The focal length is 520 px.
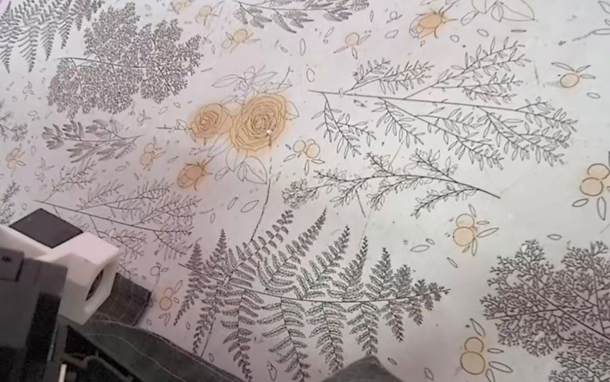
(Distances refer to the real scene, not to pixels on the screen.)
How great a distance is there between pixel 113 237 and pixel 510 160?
10.08 inches

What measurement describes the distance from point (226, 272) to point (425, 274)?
117 mm

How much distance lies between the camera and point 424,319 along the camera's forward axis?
0.251 m

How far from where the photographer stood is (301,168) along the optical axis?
0.322 meters

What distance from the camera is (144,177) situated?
1.217 ft

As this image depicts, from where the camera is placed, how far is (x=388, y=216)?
0.934 feet

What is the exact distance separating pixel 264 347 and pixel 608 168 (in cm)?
19.0

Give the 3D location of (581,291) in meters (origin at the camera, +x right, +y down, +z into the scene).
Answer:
(0.124, 0.043, 0.232)

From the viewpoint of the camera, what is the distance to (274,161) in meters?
0.332

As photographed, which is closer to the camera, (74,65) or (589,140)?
(589,140)

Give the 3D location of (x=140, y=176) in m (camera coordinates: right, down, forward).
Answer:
(-0.117, -0.007, 0.373)

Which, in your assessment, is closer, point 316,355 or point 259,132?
point 316,355

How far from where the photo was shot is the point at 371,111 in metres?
0.321

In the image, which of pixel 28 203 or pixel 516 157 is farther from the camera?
pixel 28 203

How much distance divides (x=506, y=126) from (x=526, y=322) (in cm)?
10.0

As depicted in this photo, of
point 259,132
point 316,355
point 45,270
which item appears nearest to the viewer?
point 45,270

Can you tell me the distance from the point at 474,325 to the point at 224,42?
26.5 cm

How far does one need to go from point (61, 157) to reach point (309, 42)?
8.39 inches

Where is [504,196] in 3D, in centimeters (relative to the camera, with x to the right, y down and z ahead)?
(10.0, 0.4, 26.5)

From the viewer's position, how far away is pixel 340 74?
0.344m

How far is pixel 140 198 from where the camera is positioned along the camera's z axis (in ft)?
1.192

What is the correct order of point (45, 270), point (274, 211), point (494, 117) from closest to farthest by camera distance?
1. point (45, 270)
2. point (494, 117)
3. point (274, 211)

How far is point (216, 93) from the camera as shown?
1.250ft
